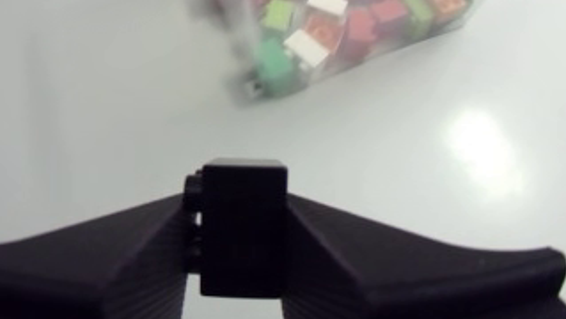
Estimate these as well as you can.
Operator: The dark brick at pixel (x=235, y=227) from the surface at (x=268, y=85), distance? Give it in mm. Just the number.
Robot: 223
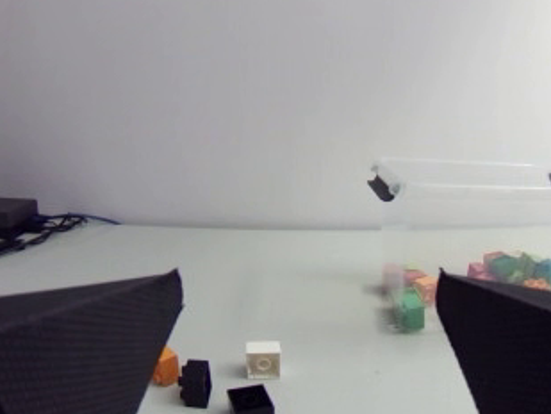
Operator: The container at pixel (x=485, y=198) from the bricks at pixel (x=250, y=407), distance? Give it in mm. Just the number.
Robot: 291
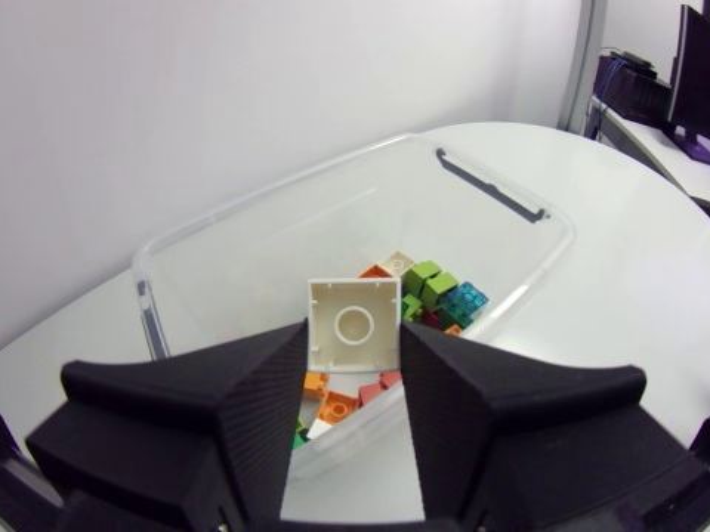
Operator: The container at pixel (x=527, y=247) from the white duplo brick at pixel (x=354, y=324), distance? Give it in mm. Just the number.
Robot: 211
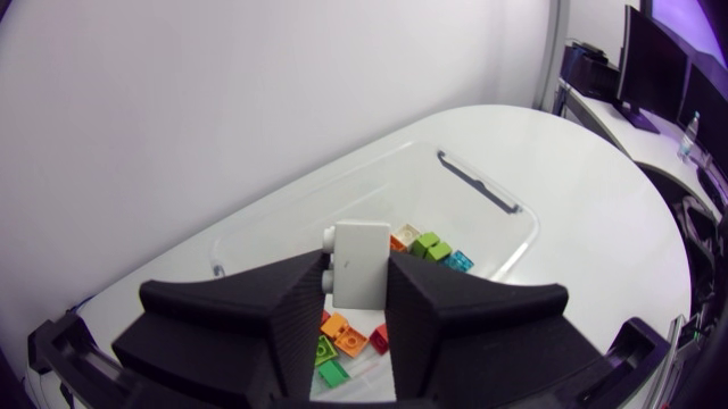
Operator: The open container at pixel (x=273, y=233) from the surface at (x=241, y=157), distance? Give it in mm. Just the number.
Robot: 266
